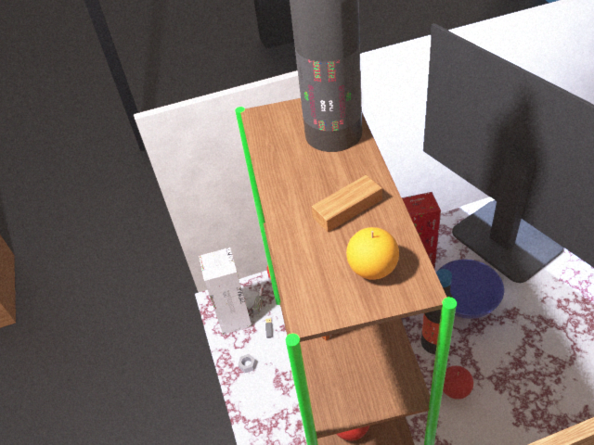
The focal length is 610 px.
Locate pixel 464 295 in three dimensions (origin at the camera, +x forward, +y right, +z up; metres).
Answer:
(1.357, 0.373, -0.162)

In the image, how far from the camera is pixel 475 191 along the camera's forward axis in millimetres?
2077

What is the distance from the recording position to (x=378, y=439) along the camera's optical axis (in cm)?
115.1

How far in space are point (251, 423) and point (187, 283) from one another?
1.182m

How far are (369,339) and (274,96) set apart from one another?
769mm

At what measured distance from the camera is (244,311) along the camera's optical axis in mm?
1319

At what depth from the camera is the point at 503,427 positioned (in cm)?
115.0

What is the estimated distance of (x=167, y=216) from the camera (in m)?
2.589

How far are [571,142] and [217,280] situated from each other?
727 mm

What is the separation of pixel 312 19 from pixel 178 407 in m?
1.549

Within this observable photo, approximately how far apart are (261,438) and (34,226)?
181.4 cm

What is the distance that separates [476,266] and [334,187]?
0.627m

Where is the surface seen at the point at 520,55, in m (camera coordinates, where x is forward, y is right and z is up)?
(1.715, 0.631, 0.473)

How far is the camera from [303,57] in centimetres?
80.9

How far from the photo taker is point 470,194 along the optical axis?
207.7 centimetres

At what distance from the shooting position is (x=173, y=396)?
2.022 metres

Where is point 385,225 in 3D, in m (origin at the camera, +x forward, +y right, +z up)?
(0.803, 0.116, -0.004)

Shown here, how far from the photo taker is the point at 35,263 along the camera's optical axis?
248.0 centimetres
